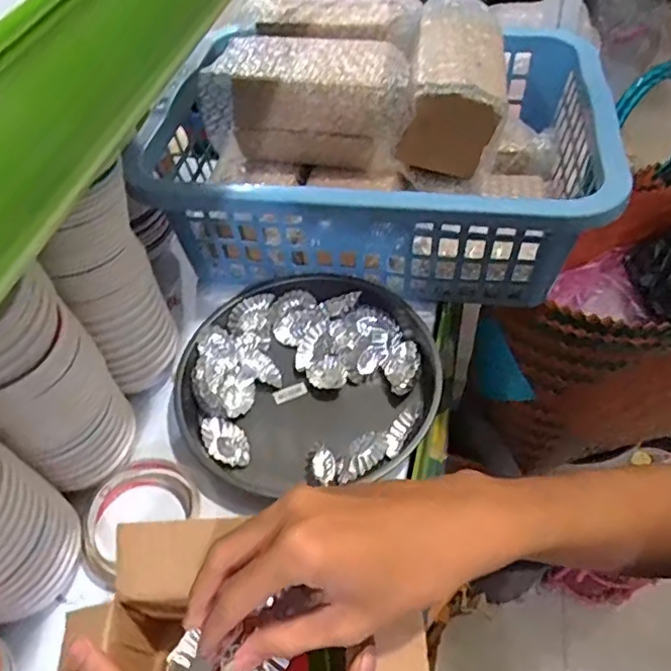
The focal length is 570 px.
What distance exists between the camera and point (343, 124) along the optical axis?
0.51 metres

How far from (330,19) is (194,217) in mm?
242

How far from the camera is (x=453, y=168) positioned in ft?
1.76

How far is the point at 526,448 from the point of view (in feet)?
2.36

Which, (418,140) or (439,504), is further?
(418,140)

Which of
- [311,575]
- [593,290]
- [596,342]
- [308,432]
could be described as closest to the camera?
[311,575]

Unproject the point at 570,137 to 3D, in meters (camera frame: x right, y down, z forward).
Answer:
(0.230, -0.193, 0.562)

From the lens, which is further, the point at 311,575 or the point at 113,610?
the point at 113,610

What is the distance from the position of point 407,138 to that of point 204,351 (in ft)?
0.86

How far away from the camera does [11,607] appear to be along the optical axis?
370 millimetres

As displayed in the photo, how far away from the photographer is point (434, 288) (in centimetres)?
53.9

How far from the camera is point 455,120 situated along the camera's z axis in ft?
1.64

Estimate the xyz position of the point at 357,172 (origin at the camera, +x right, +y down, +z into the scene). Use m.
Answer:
(0.021, -0.155, 0.547)

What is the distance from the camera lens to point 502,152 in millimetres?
600

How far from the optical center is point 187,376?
19.31 inches

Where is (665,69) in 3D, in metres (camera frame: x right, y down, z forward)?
(0.336, -0.271, 0.584)

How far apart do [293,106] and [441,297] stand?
0.715 ft

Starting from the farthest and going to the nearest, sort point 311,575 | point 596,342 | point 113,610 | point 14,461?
1. point 596,342
2. point 14,461
3. point 113,610
4. point 311,575

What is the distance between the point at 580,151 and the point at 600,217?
0.14 meters

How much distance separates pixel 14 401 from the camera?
34.4 cm

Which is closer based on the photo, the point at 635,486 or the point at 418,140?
the point at 635,486

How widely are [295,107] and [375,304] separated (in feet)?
0.61

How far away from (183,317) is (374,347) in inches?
7.74
